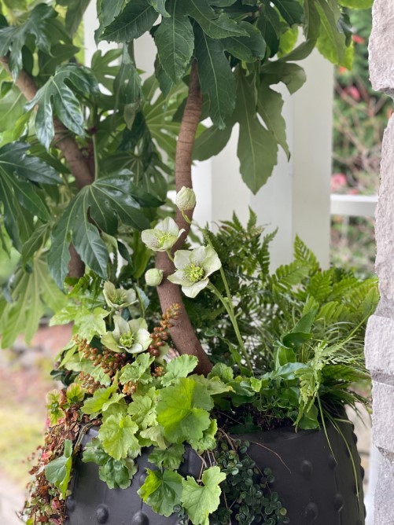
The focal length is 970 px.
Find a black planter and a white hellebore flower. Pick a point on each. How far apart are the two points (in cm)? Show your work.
Black planter: pixel (278, 450), depth ~ 120.4 cm
White hellebore flower: pixel (194, 269), depth ~ 127.4 cm
Difference across the image ~ 24.9 cm
Depth difference = 127.4 - 120.4 = 7.0 cm
Straight-line distance = sqrt(difference across the image**2 + depth difference**2) = sqrt(24.9**2 + 7.0**2) = 25.9 cm
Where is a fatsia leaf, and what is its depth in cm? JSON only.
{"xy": [253, 137], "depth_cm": 146.9}
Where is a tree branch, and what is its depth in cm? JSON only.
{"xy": [163, 260], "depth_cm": 131.5}
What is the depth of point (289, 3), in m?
1.338
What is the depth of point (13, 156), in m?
1.385
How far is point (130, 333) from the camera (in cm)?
132.3
